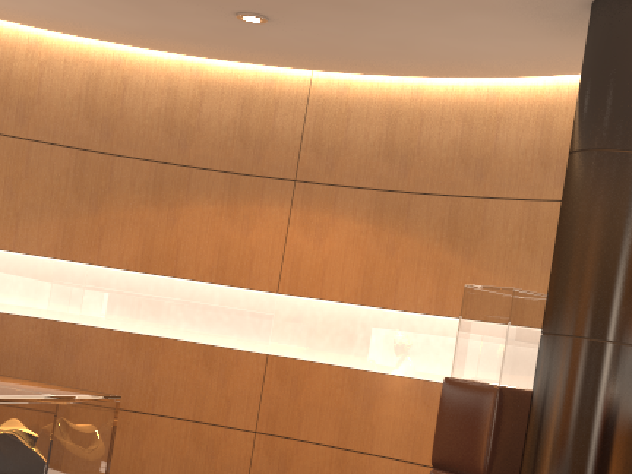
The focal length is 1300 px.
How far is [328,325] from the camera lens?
8.34m

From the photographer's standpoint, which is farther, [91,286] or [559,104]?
[91,286]

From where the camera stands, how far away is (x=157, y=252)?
8607 millimetres

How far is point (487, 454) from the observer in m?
6.50

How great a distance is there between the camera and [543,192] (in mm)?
7659

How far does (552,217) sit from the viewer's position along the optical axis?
7.58 m

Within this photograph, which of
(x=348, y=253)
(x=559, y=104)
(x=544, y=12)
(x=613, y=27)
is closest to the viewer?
(x=613, y=27)

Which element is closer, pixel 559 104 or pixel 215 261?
pixel 559 104

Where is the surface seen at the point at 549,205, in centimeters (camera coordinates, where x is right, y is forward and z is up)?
(135, 761, 18)

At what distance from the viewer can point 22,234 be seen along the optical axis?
8.49m

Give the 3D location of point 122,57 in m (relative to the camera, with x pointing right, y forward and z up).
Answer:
(-1.29, 8.68, 1.19)

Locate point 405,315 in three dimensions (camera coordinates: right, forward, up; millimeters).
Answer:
(560, 8114, -491)

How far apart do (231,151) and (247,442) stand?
192 centimetres

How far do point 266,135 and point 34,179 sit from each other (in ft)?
5.12

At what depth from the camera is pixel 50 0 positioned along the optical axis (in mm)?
7655

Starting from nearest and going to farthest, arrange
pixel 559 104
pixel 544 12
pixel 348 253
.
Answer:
pixel 544 12 < pixel 559 104 < pixel 348 253

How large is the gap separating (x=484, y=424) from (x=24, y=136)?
12.4 feet

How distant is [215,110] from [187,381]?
1807 mm

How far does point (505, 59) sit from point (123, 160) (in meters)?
2.69

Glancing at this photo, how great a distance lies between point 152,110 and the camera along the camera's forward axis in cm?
868

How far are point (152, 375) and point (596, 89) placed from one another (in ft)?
12.7

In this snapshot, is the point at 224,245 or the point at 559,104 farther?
the point at 224,245

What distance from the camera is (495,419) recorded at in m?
6.51
